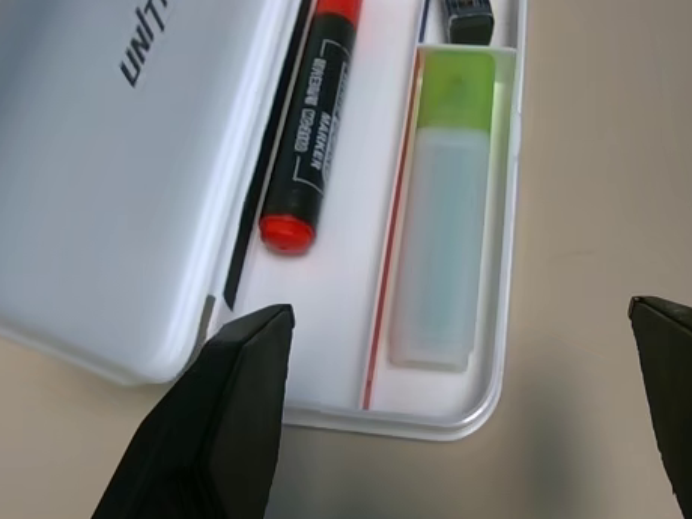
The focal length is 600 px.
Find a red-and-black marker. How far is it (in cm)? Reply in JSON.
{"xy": [301, 170], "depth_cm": 18.9}
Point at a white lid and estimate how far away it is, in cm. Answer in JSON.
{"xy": [91, 188], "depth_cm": 14.2}
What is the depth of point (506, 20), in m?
0.231
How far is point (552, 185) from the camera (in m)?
0.202
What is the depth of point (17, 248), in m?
0.123
